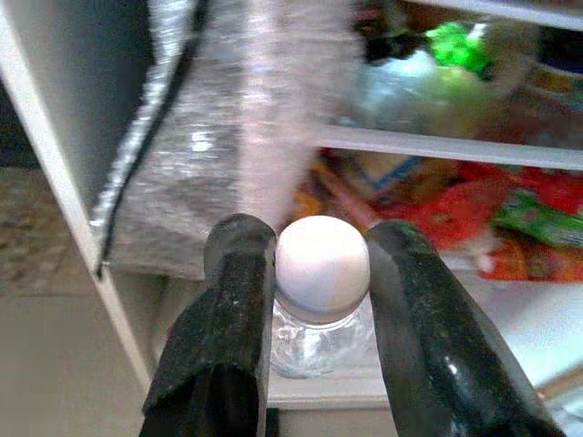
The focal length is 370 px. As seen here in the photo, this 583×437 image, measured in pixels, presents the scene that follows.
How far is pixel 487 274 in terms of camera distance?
0.58 m

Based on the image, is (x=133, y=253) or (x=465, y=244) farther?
(x=465, y=244)

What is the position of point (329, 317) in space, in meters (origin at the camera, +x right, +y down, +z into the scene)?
(0.008, 0.024, 0.090)

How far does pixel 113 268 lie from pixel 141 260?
0.092 feet

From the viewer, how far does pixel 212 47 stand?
201 millimetres

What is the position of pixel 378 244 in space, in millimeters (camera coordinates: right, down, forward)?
(20, 6, 87)

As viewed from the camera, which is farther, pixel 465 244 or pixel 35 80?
pixel 465 244

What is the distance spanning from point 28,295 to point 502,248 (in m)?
1.02

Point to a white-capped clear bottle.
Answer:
(321, 283)

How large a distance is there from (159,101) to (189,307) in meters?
0.18

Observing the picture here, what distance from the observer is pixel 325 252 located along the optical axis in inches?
3.58

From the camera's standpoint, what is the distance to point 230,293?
2.56 inches

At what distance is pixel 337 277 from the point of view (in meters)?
0.09

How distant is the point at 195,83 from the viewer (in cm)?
21.0

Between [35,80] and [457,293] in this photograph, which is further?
[35,80]

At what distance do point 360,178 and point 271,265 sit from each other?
1.736ft

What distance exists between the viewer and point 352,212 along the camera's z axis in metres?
0.57

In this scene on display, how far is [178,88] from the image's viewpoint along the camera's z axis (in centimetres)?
21.0
